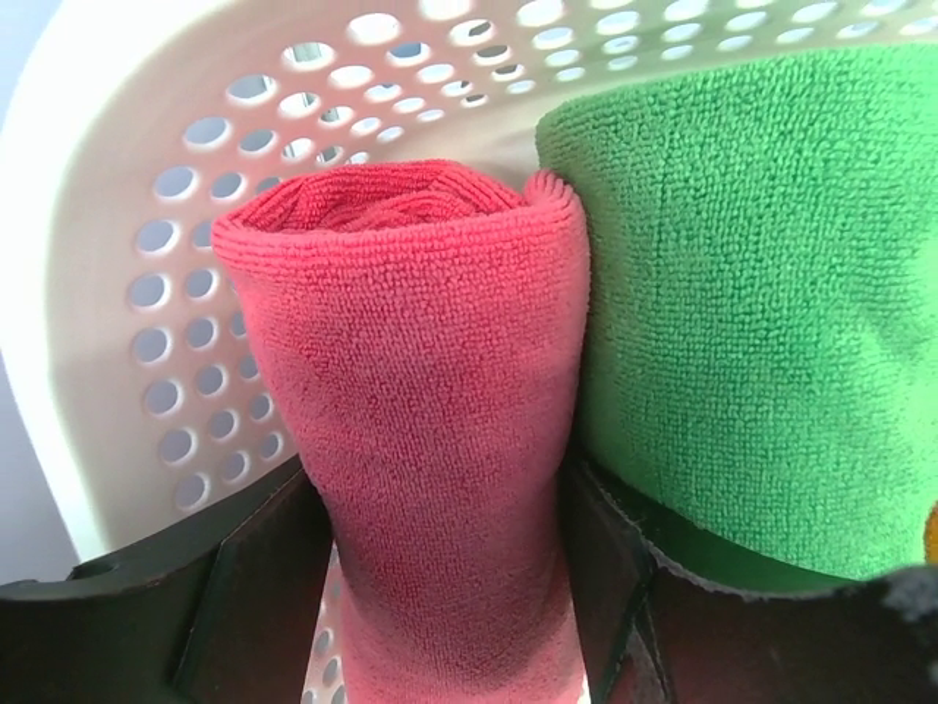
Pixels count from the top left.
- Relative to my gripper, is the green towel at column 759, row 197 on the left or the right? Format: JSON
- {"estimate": "right"}
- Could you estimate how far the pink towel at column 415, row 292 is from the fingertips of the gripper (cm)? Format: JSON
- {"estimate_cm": 7.8}
